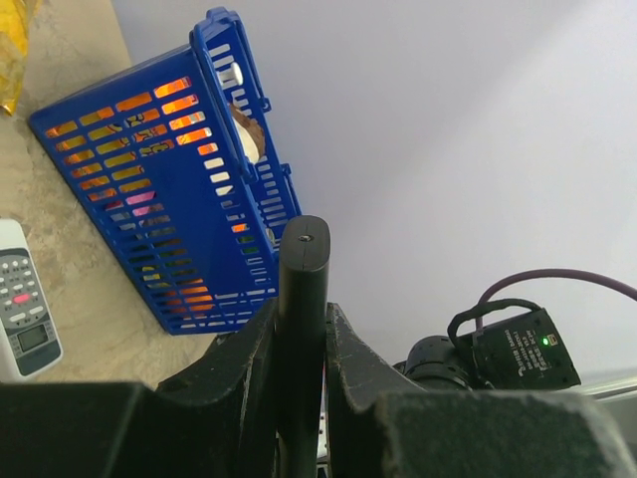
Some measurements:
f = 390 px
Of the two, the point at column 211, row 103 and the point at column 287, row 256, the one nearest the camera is the point at column 287, row 256.
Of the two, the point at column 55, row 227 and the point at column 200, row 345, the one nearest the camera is the point at column 55, row 227.
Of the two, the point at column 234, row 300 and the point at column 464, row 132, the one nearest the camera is the point at column 234, row 300.
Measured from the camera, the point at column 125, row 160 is 41.1 cm away.
